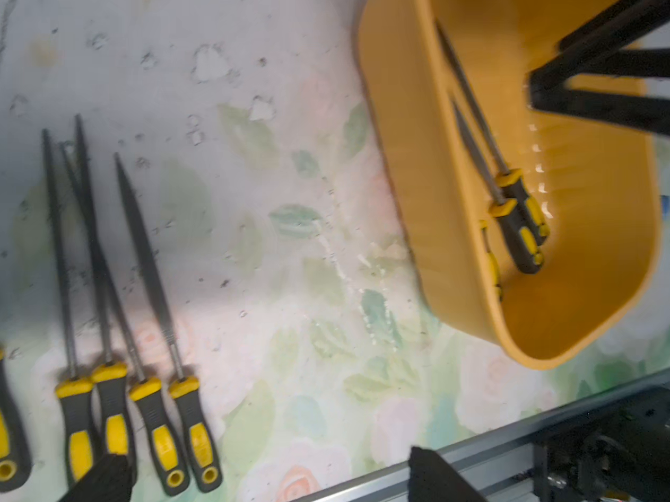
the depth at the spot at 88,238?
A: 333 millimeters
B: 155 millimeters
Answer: B: 155 millimeters
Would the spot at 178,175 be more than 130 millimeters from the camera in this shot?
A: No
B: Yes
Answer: B: Yes
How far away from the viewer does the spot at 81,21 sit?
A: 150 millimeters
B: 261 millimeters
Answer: A: 150 millimeters
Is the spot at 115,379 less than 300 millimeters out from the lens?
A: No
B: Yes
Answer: B: Yes
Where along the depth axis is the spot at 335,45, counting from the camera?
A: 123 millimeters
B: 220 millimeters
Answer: B: 220 millimeters
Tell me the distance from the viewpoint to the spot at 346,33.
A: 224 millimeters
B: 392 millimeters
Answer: A: 224 millimeters
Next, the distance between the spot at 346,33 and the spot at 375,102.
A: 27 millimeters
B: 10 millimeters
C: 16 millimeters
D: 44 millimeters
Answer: D: 44 millimeters
